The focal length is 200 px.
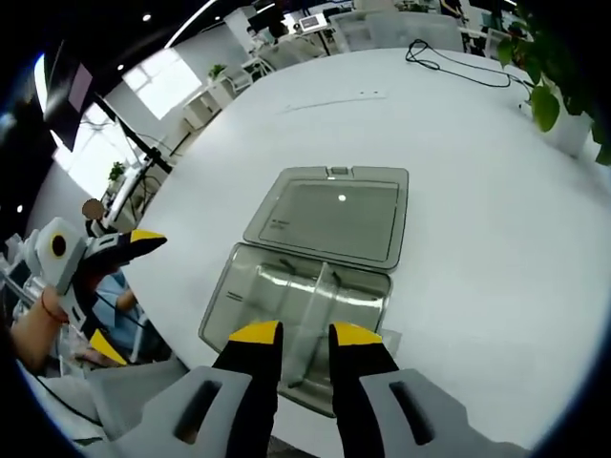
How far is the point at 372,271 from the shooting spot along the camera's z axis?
146 mm

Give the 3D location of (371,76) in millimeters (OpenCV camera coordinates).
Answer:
(179, -428, 408)

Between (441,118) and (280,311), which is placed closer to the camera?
(280,311)

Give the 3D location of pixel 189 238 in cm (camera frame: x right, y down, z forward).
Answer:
(-22.4, 0.9, 34.3)

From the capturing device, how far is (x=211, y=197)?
377mm

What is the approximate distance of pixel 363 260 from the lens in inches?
6.50

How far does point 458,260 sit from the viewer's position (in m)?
0.153

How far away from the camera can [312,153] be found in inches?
12.35

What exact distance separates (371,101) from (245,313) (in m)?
0.437

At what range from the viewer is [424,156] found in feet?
0.737

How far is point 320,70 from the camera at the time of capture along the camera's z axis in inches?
23.12

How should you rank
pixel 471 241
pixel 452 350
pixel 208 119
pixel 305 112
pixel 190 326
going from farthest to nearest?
pixel 208 119 > pixel 305 112 > pixel 190 326 > pixel 471 241 > pixel 452 350

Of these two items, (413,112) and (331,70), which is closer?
(413,112)

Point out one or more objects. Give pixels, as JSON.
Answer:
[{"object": "clear divider", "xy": [317, 287]}]

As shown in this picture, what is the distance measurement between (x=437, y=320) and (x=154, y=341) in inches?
41.50

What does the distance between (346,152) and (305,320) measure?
9.59 inches

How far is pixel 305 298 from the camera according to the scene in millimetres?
200

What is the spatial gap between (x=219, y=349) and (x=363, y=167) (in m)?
0.244
